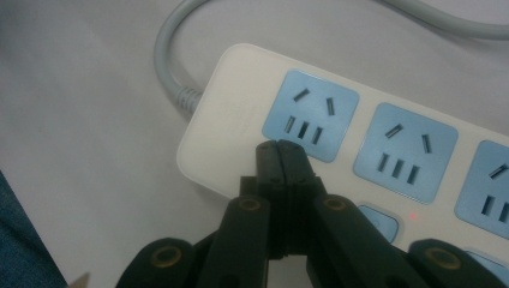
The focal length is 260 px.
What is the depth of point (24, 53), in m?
0.172
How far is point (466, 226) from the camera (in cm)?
10.1
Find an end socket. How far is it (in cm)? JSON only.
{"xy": [310, 114], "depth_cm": 11.5}
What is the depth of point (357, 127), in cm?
11.2
